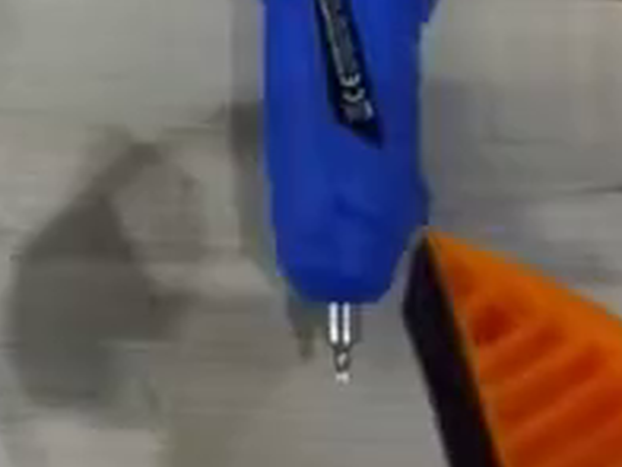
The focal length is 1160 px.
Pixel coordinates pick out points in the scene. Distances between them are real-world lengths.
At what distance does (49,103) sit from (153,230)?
0.05 m

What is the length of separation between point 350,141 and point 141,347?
10.0 centimetres

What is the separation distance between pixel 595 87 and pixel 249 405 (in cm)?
15.1

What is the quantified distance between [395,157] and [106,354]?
0.378 feet

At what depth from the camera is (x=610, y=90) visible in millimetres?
394

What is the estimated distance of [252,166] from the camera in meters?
0.38

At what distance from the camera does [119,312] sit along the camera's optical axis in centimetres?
37.8

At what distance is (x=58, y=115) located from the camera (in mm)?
374

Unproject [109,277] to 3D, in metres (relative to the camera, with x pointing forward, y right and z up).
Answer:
(0.377, -0.066, -0.015)

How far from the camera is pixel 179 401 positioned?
0.38m

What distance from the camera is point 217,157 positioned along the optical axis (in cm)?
38.0

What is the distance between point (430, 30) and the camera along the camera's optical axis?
38.6 centimetres

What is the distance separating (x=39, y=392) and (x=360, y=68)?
0.485ft

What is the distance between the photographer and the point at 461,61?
388mm

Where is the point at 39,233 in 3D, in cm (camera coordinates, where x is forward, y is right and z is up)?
(37.4, -8.9, 0.0)

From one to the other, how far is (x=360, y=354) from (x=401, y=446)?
0.03 metres

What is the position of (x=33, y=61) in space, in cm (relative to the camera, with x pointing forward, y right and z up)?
(37.2, -9.1, 5.7)

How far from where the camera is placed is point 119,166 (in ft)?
1.24
